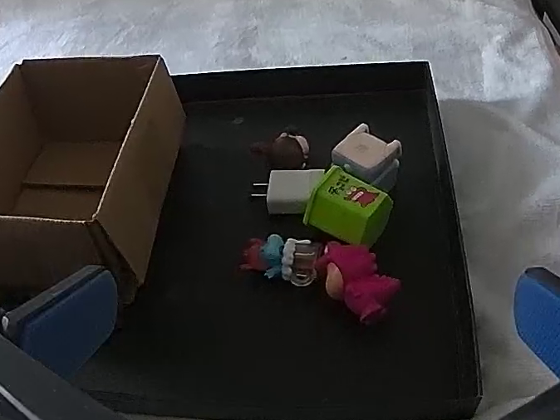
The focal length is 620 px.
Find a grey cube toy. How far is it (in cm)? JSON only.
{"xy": [365, 153], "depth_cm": 46.1}
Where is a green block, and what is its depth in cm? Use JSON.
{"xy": [347, 207], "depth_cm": 41.8}
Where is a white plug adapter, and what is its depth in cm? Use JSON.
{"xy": [292, 191], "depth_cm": 46.6}
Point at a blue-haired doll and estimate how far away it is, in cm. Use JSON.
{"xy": [283, 257], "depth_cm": 41.9}
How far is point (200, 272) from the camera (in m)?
0.433
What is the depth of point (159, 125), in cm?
47.2
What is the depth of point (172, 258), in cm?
44.5
